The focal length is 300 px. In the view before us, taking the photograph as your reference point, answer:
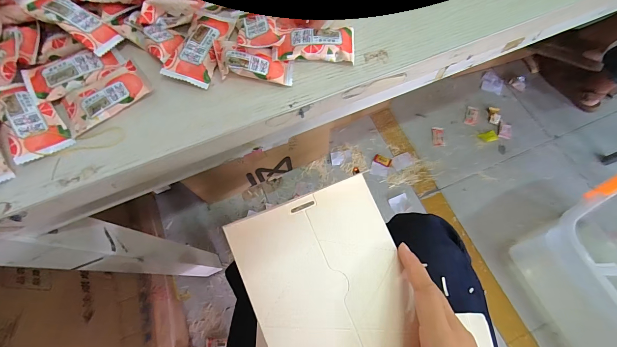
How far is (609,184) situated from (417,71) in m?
0.661

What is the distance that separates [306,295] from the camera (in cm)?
22.6

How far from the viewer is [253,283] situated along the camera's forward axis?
8.49 inches

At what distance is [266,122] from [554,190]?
39.72 inches

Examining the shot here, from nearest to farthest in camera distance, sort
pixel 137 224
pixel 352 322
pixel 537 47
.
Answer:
pixel 352 322 → pixel 137 224 → pixel 537 47

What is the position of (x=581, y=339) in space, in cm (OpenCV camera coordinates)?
(69.7, 42.5, 76.5)

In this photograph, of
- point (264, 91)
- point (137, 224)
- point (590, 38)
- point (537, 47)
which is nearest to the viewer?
point (264, 91)

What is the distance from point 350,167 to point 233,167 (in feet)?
1.280

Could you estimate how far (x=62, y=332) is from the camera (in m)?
0.478

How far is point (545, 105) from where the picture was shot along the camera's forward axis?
1.088m

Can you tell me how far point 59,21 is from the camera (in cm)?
24.3

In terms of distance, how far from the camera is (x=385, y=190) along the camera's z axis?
988 millimetres

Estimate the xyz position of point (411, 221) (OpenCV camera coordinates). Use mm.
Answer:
(155, 73, 449)

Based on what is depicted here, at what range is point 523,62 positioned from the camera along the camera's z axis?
1.147 metres

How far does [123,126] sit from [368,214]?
215 millimetres

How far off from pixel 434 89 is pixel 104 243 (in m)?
1.146

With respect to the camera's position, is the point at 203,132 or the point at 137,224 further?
the point at 137,224

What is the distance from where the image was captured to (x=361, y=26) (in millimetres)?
284

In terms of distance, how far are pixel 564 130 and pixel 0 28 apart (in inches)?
56.75

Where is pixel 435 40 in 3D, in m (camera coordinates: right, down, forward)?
(0.116, -0.121, 0.273)

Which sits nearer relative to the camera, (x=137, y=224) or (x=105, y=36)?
(x=105, y=36)

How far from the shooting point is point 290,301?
0.727 ft

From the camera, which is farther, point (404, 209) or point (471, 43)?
point (404, 209)
